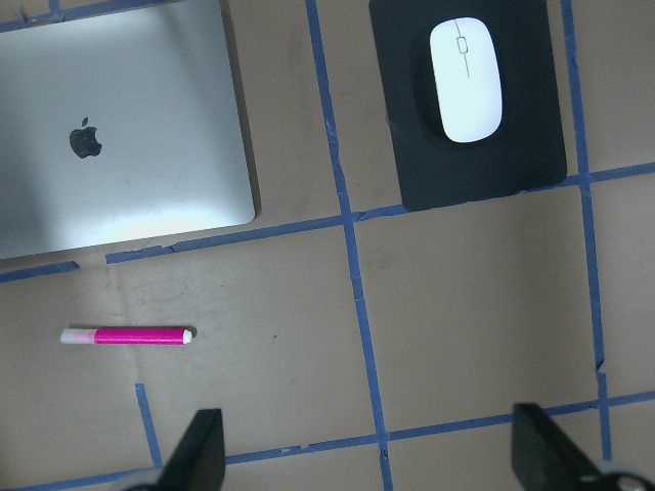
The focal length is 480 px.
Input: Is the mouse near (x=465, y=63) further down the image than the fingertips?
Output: No.
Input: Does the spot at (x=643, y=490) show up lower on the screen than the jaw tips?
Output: Yes.
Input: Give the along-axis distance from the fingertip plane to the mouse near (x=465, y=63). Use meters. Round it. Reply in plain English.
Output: Looking down the gripper's axis, the fingertips are behind the mouse near (x=465, y=63) by 0.29 meters.
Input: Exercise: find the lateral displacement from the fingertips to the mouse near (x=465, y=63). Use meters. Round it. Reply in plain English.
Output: Centering the tool tip on the mouse near (x=465, y=63) calls for a sideways translation of 0.11 meters right.
